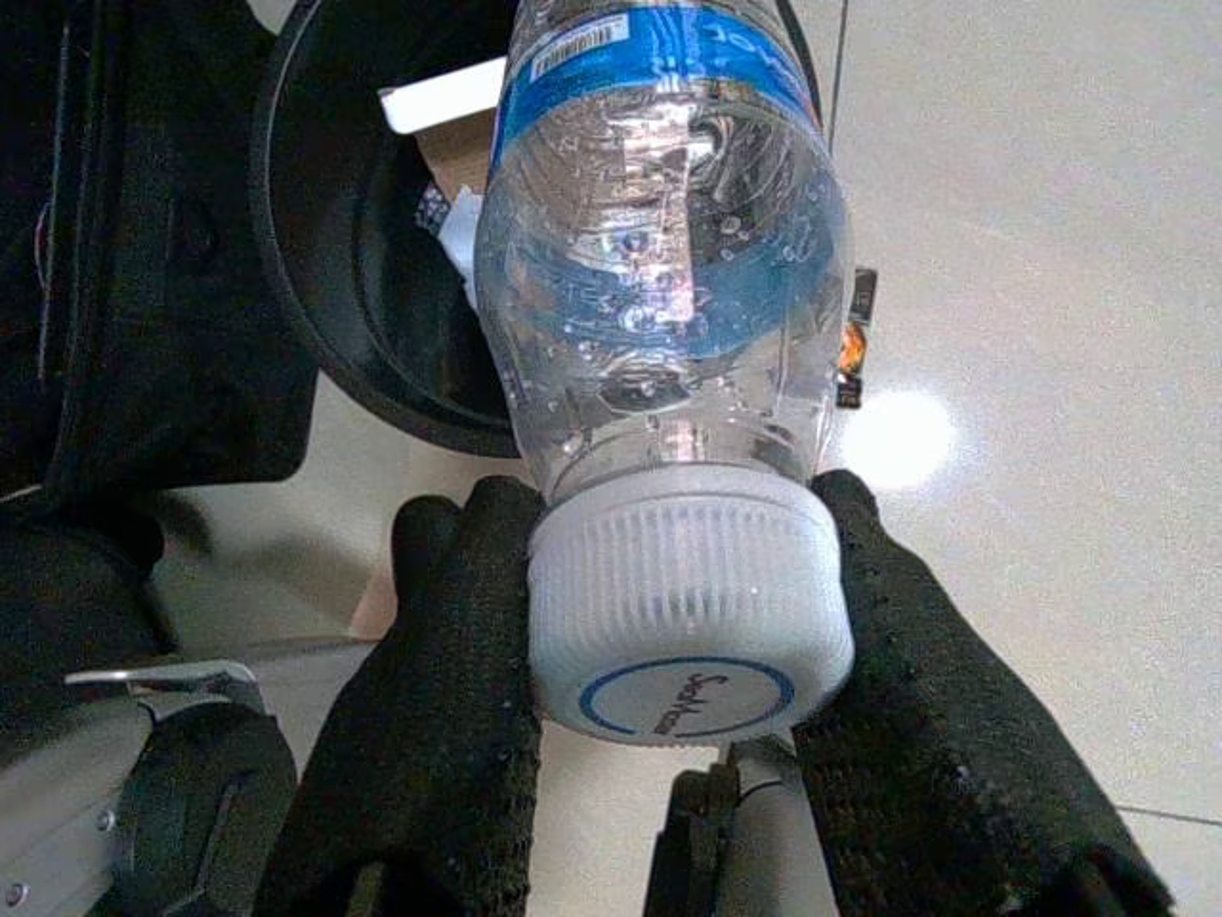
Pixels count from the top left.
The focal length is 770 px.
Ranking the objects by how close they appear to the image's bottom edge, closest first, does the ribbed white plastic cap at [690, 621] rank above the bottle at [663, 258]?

Yes.

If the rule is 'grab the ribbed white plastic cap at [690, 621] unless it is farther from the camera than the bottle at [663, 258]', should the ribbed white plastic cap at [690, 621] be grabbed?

Yes.

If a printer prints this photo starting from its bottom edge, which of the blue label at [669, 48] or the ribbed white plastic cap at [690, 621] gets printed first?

The ribbed white plastic cap.

